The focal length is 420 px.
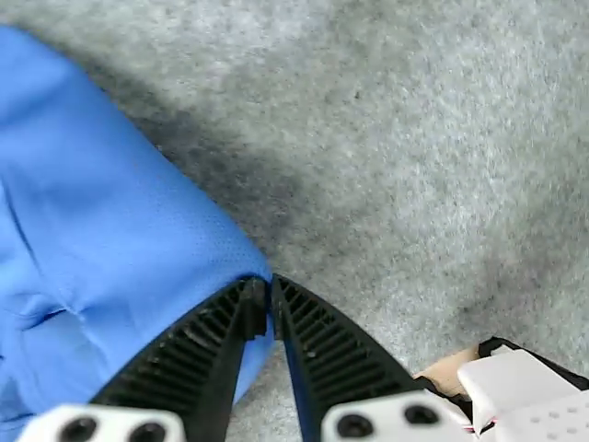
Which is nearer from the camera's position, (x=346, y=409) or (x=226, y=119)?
(x=346, y=409)

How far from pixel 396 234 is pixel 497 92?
0.10m

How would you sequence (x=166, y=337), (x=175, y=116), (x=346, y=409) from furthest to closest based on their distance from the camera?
(x=175, y=116) → (x=166, y=337) → (x=346, y=409)

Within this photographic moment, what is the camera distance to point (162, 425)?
71 mm

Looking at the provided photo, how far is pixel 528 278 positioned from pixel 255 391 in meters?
0.17

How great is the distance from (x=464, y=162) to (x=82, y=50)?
0.708 ft

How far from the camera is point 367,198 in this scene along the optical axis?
0.776ft

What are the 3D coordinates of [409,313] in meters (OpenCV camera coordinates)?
(0.073, 0.058, 0.247)

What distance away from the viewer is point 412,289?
0.803 ft

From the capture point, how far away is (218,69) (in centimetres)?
22.6

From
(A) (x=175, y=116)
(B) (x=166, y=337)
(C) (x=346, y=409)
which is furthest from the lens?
(A) (x=175, y=116)

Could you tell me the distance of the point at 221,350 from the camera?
0.10 m

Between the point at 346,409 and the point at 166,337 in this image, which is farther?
the point at 166,337

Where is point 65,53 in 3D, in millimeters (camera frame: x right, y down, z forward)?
(-115, -85, 221)

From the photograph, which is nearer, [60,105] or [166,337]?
[166,337]

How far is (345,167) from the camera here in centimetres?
23.4

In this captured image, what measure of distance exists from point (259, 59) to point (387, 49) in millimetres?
70

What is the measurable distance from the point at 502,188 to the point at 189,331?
206mm

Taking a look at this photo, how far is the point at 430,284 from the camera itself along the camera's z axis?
9.62 inches

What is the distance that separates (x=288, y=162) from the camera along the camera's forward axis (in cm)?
23.3

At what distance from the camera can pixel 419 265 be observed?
0.796ft

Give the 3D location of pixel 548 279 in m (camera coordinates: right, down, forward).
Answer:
(0.154, 0.037, 0.246)

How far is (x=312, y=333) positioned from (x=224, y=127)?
0.511ft
